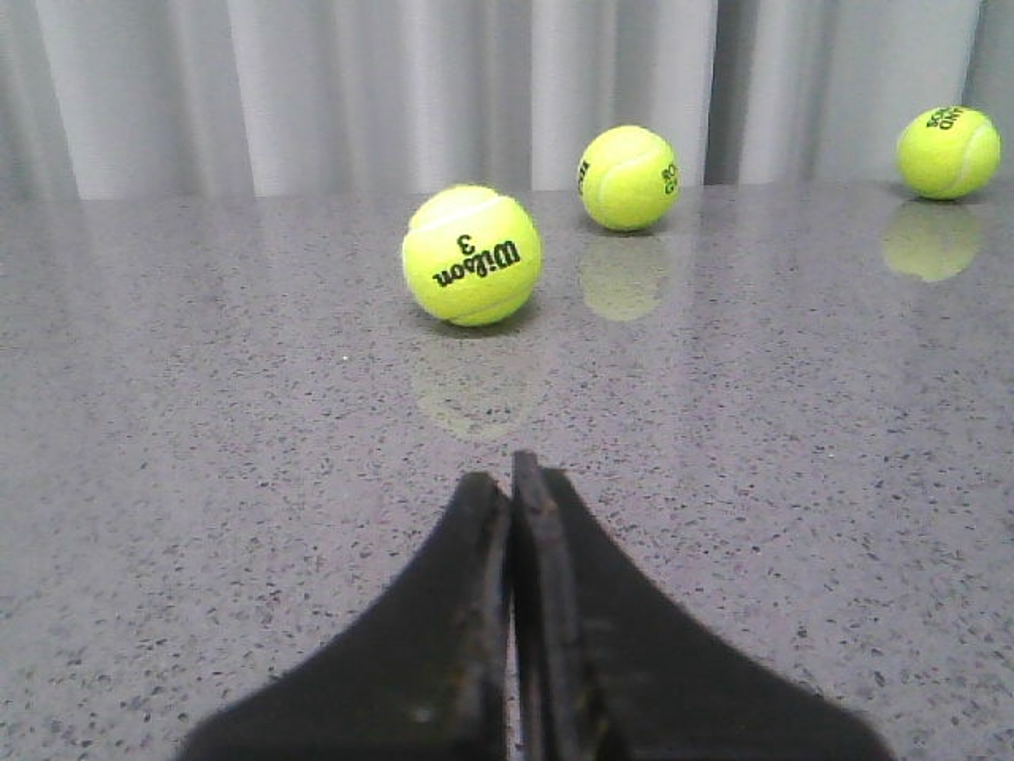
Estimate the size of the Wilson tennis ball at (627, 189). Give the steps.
Real span ≈ 6.9 cm
Endpoints: (627, 126), (627, 230)
Apparent span = 230 − 126 = 104 px
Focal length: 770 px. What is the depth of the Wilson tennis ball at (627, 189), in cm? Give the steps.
Distance = focal length × real span / apparent span = 770 × 6.9 / 104 = 51.1 cm
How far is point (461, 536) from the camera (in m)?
0.098
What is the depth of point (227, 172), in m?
0.665
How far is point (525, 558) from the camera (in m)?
0.105
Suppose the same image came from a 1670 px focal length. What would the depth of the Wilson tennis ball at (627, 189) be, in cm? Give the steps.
Distance = focal length × real span / apparent span = 1670 × 6.9 / 104 = 110.8 cm
